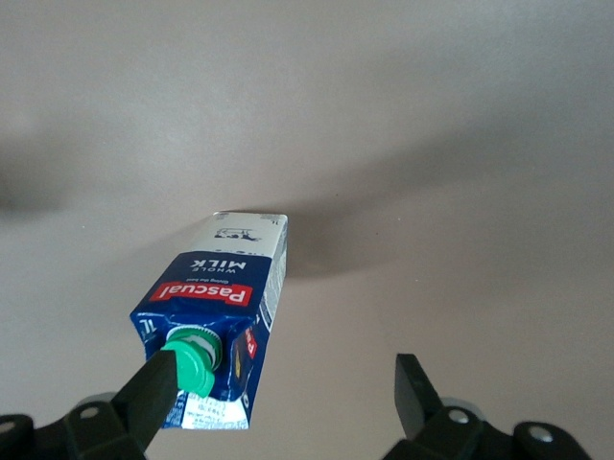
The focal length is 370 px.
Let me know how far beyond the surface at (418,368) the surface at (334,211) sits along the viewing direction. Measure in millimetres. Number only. 241
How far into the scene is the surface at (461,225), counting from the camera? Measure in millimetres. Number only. 380
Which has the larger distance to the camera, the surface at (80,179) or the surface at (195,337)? surface at (80,179)
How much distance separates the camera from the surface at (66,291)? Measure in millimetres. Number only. 415
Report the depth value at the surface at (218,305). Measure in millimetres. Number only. 211
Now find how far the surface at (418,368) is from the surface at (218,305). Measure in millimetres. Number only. 119
